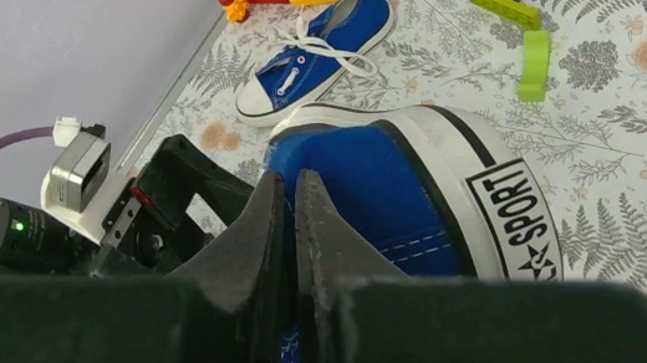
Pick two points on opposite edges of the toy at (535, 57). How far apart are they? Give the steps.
True size ≈ 8.2 cm
Edges: (530, 101), (539, 30)
Size in the image = √((539 − 530)² + (101 − 30)²) = 72 px
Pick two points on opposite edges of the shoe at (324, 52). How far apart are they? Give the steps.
True size ≈ 24.6 cm
Edges: (237, 108), (391, 10)
Size in the image = √((391 − 237)² + (108 − 10)²) = 183 px
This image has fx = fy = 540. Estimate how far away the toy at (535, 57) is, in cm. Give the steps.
Depth = focal length × true size ÷ size in the image = 540 × 8.2 ÷ 72 = 61.5 cm
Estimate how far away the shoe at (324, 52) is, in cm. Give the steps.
Depth = focal length × true size ÷ size in the image = 540 × 24.6 ÷ 183 = 72.6 cm
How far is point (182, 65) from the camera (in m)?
0.932
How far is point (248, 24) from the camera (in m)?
0.878
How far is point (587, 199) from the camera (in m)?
0.512
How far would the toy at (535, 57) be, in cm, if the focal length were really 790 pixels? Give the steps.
Depth = focal length × true size ÷ size in the image = 790 × 8.2 ÷ 72 = 90.0 cm
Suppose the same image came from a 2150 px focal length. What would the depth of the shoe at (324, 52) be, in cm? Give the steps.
Depth = focal length × true size ÷ size in the image = 2150 × 24.6 ÷ 183 = 289.0 cm
